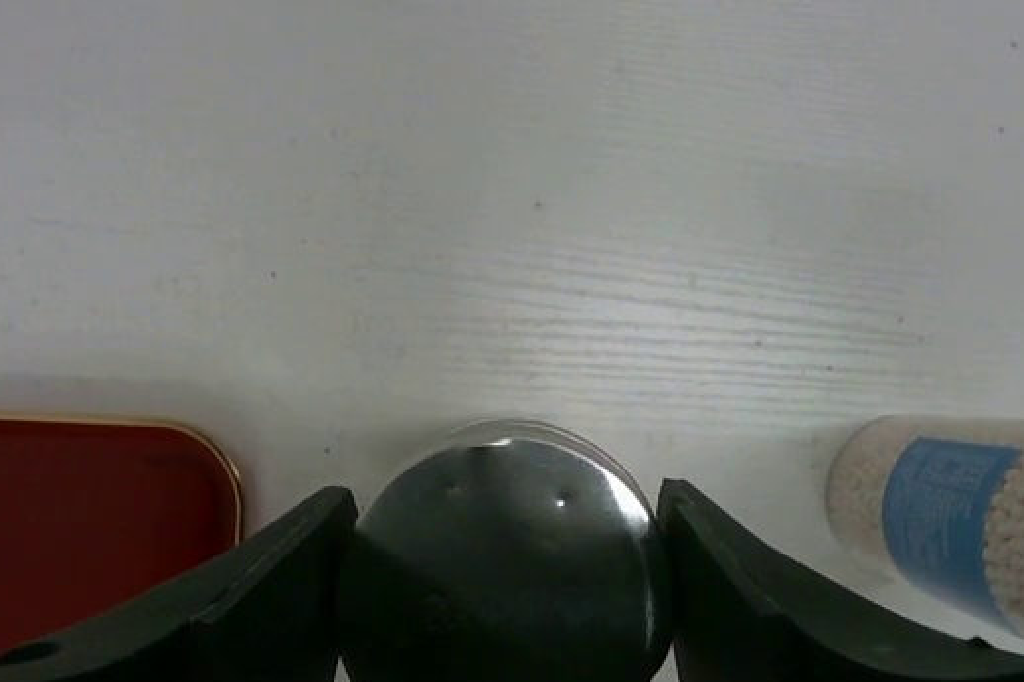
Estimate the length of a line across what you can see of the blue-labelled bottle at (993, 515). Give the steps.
Real size ≈ 5.4 cm
Edges: (990, 621), (996, 422)
Apparent size = sqrt((996 - 990)^2 + (621 - 422)^2) = 199 px
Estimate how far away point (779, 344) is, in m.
0.281
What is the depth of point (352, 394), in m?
0.274
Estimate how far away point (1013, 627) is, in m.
0.188
